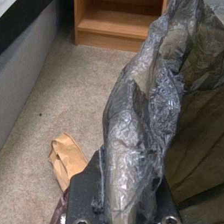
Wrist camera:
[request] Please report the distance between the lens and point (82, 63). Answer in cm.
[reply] About 119 cm from the camera.
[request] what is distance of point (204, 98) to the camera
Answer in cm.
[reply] It's about 20 cm away.
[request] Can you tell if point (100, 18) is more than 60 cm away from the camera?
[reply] Yes.
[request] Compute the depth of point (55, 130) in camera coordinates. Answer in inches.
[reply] 35 in.
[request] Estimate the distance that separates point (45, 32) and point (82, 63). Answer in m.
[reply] 0.19 m
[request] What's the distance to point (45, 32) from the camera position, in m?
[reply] Roughly 1.14 m from the viewpoint.
